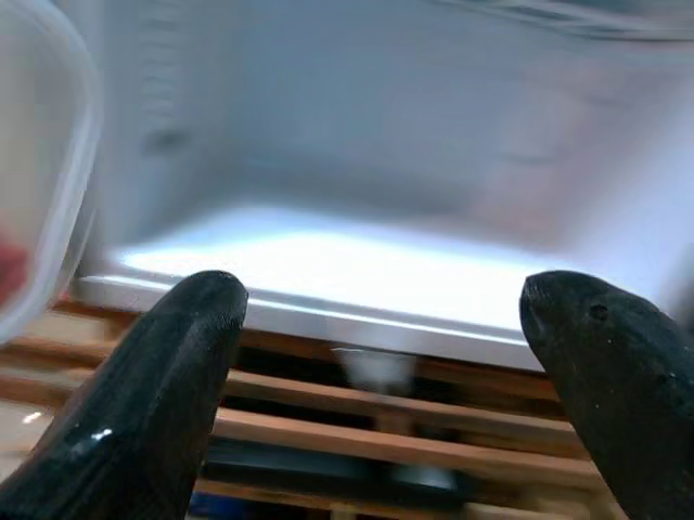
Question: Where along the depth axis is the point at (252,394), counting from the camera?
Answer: 241 millimeters

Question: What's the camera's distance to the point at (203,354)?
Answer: 71 millimeters

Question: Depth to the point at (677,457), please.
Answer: 61 millimeters

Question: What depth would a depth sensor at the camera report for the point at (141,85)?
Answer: 275 millimeters

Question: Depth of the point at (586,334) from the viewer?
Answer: 77 millimeters

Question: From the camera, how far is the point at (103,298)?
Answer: 260 millimeters

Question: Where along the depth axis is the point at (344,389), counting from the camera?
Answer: 250 millimeters

